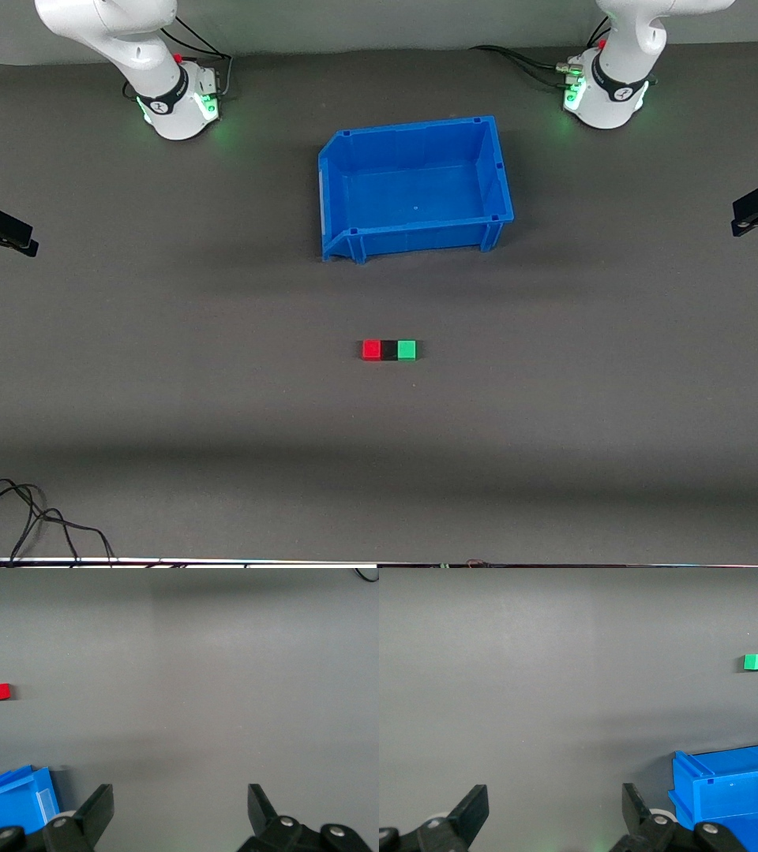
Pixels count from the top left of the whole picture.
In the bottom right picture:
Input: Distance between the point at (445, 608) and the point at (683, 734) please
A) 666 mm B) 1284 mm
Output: A)
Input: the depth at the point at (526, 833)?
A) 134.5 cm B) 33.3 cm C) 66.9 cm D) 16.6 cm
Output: C)
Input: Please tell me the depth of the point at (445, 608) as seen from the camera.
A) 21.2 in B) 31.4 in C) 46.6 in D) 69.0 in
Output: A)
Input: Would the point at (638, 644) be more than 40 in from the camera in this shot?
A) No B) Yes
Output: A)
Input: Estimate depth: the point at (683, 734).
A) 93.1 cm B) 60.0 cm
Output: B)
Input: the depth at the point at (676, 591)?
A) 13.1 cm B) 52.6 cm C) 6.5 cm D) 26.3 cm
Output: B)
